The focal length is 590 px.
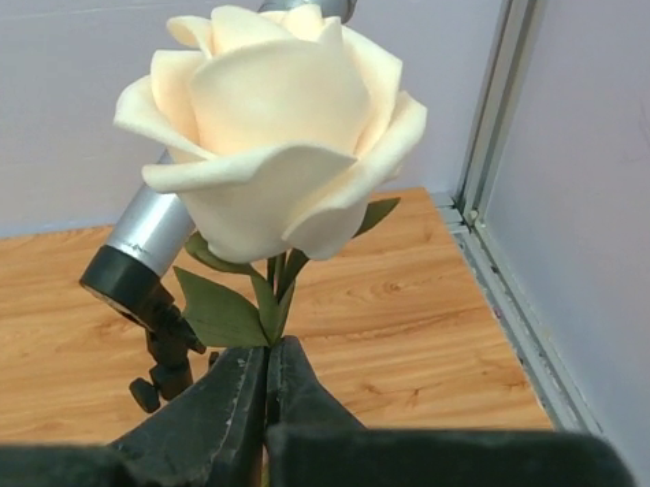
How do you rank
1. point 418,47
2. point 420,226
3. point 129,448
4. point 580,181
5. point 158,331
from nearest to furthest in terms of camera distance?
1. point 129,448
2. point 158,331
3. point 580,181
4. point 418,47
5. point 420,226

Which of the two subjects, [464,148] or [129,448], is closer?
[129,448]

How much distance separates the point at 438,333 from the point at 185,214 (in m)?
0.349

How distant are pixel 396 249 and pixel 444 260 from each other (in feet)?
0.169

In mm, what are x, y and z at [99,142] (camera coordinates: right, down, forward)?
(-230, -102, 590)

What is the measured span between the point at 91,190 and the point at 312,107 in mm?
593

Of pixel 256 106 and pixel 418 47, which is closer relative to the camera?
pixel 256 106

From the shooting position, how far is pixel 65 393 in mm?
494

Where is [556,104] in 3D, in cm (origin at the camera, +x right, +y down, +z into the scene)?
(21.2, -12.7, 55.6)

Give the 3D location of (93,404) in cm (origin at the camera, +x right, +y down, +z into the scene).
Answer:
(-19.9, 13.8, 48.6)

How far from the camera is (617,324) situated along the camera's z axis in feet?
1.654

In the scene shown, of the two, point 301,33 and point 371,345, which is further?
point 371,345

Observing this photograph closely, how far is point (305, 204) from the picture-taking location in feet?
0.307

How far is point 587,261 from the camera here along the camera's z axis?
21.13 inches

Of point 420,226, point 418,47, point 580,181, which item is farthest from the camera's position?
point 420,226

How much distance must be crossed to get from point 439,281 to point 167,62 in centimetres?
53.8

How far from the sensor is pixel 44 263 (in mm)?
605

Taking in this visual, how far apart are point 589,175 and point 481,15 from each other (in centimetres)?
19.7

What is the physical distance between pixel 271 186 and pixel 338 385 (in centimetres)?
44.5

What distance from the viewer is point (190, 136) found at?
0.093m

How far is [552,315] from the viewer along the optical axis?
606 mm

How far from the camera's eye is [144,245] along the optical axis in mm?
258

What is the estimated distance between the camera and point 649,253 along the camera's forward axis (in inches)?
18.06
